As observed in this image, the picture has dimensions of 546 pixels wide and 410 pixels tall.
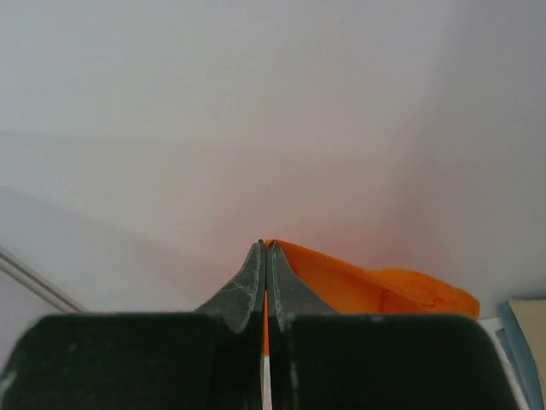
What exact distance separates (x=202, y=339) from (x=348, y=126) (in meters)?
0.429

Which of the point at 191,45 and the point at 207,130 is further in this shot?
the point at 207,130

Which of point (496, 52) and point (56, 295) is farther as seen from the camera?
point (56, 295)

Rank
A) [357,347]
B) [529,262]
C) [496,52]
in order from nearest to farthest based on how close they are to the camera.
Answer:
[357,347] → [496,52] → [529,262]

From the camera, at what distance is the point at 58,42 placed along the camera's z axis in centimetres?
43.0

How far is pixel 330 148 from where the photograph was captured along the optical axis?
1.492 ft

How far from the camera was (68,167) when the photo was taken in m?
0.560

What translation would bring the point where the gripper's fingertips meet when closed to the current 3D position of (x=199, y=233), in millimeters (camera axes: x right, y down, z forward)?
(-129, 29, 452)

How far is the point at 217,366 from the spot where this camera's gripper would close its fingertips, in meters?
0.110

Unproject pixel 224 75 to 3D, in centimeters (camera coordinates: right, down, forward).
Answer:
(-5.9, -16.4, 41.9)

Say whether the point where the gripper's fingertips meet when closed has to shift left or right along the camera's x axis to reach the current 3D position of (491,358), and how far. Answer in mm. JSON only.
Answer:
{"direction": "right", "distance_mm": 23}

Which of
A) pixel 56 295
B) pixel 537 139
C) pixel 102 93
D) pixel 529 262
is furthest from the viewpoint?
pixel 56 295

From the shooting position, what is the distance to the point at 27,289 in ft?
2.540

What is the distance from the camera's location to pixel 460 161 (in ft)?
1.423

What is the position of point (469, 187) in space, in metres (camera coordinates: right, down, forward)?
(0.272, -0.025, 0.454)

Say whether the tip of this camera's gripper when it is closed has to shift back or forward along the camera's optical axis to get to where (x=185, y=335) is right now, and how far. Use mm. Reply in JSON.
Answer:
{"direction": "back", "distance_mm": 116}

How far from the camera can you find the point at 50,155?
1.807 ft

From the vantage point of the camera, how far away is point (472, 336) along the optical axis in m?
0.032

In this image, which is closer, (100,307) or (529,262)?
(529,262)

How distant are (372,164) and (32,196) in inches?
24.04

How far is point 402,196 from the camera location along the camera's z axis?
0.482 m

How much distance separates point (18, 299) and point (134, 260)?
321 mm

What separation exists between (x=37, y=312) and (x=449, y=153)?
0.913 meters

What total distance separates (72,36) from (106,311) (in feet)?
2.142

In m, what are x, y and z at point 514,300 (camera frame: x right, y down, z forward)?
(0.415, 0.161, 0.562)

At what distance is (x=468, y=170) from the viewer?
17.26 inches
